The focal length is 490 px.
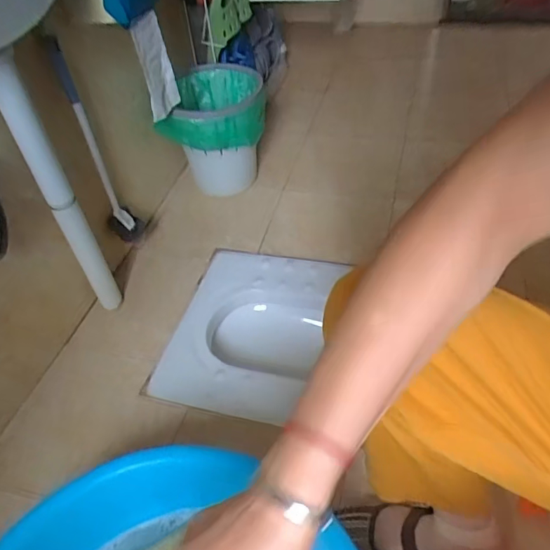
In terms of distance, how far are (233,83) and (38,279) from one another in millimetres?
685

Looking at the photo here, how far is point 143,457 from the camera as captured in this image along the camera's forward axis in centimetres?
64.9

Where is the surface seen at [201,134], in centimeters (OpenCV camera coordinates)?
(-16.9, -32.4, 112.0)

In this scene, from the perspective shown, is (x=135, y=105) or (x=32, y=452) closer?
(x=32, y=452)

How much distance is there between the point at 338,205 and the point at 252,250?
0.809 feet

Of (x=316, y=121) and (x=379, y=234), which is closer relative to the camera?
(x=379, y=234)

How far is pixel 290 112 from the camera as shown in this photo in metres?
1.512

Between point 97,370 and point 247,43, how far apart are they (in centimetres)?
114.0

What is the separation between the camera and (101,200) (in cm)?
103.4

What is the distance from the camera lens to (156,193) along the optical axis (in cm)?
124.5

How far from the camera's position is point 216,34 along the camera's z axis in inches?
50.19

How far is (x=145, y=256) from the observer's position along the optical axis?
3.735 feet

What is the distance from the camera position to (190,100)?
1.289 m

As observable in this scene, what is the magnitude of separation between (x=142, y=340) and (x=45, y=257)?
0.256m

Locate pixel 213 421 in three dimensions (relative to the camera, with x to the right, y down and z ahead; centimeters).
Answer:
(-11.0, 26.2, 87.3)

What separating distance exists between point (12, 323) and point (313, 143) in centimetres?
101.9

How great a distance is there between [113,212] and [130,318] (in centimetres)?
24.0

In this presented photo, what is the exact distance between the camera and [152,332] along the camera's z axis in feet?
3.451

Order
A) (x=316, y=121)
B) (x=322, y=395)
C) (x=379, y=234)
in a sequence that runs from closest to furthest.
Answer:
(x=322, y=395)
(x=379, y=234)
(x=316, y=121)

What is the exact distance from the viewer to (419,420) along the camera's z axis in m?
0.461

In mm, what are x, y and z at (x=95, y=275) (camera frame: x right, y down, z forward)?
(-371, 1, 1006)

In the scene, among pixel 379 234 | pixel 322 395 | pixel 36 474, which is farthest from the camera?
pixel 379 234

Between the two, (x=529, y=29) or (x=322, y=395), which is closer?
(x=322, y=395)
